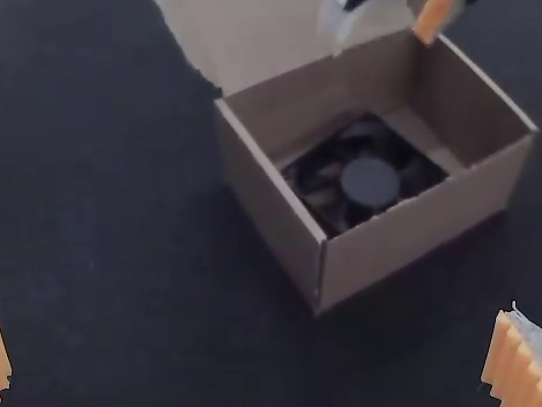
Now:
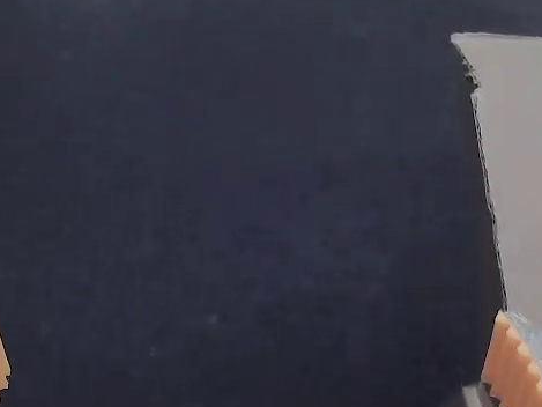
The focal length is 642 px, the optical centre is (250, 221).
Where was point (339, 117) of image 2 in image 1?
[138, 16]
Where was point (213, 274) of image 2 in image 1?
[78, 126]
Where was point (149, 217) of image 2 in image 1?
[32, 112]
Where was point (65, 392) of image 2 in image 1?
[6, 222]
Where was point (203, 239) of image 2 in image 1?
[68, 111]
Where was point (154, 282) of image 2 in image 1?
[44, 144]
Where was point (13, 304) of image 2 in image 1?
out of view
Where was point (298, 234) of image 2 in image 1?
[125, 88]
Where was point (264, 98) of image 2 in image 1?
[87, 23]
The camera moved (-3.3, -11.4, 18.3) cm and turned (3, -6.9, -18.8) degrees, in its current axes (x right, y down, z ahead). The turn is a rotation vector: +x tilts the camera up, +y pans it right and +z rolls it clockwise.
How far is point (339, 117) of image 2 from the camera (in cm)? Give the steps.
Match in image 1: (138, 16)
Lens distortion: too large to triangulate
Estimated depth ≈ 42.8 cm
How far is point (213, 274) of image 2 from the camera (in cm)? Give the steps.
Match in image 1: (78, 126)
Lens distortion: too large to triangulate
Estimated depth ≈ 34.8 cm
